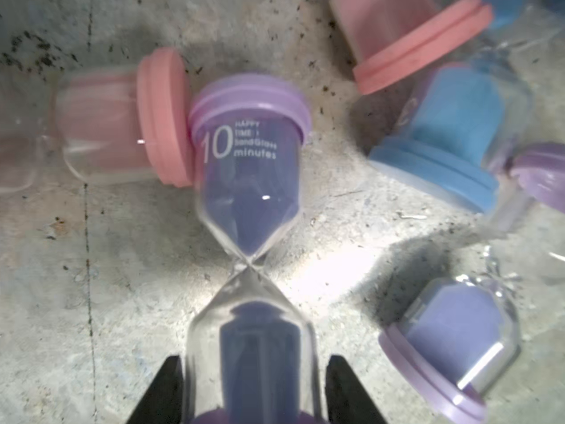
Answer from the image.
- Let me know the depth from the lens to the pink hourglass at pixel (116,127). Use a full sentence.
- The distance from the camera to the pink hourglass at pixel (116,127) is 94mm.
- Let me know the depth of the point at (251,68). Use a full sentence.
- The distance from the camera to the point at (251,68) is 122mm.
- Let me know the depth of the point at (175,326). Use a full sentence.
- The distance from the camera to the point at (175,326) is 148mm.
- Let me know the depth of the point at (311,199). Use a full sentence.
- The distance from the camera to the point at (311,199) is 140mm.
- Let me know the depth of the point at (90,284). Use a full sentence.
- The distance from the camera to the point at (90,284) is 138mm.
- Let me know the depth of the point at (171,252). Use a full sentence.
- The distance from the camera to the point at (171,252) is 139mm.
